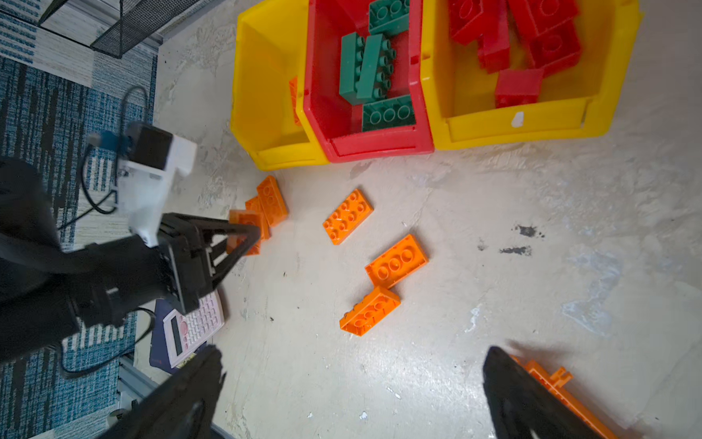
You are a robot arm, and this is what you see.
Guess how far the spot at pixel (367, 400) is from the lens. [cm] 30cm
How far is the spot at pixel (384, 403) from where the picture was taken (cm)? 29cm
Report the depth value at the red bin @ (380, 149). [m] 0.27m
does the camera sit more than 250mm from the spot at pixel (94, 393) Yep
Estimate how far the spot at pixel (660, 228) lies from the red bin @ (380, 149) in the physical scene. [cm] 22cm
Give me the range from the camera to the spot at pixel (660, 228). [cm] 19cm
